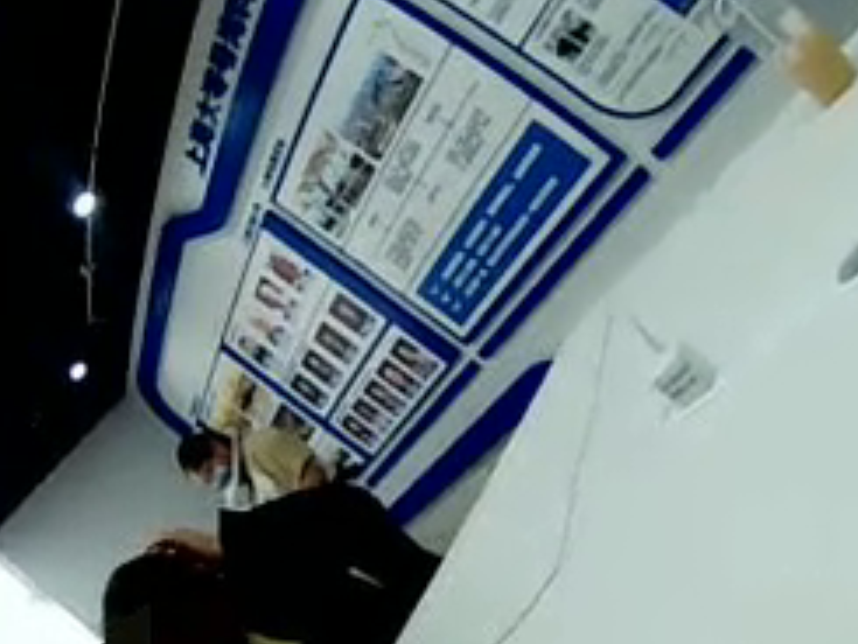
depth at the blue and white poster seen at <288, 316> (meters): 3.613
